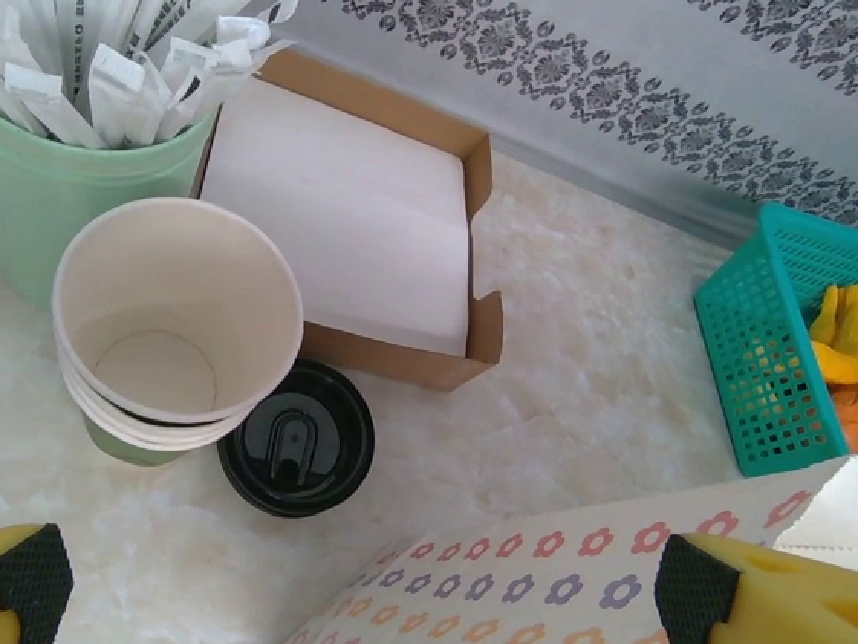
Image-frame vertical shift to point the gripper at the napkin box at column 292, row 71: up
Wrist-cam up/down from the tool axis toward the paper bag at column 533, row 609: down
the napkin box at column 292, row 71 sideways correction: left: 5 cm
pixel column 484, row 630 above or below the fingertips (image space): below
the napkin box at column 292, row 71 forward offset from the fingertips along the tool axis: 41 cm
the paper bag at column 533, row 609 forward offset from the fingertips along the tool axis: 7 cm
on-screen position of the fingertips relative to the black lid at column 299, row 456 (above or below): below
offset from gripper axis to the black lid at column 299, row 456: left: 4 cm; down: 15 cm
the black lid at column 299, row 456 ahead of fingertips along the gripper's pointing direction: 22 cm
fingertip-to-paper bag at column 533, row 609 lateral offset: right: 6 cm
